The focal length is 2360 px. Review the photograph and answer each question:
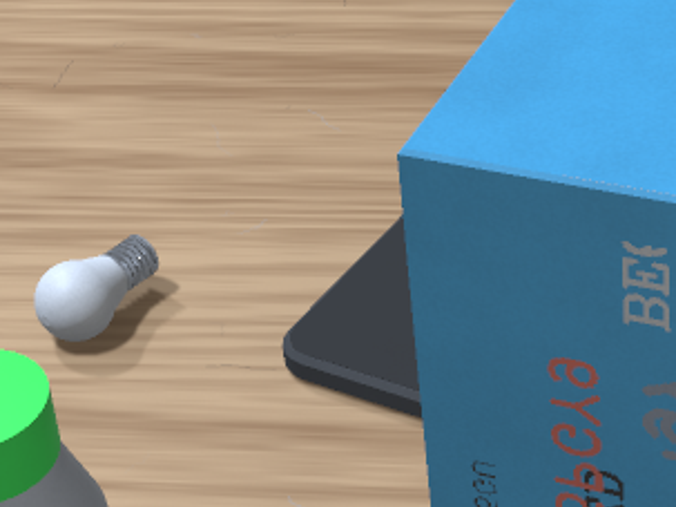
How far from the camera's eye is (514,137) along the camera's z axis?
1.176 ft

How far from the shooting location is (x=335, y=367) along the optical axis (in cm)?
57.9

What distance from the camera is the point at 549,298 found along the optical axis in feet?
1.19

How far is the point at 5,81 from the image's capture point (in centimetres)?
72.2
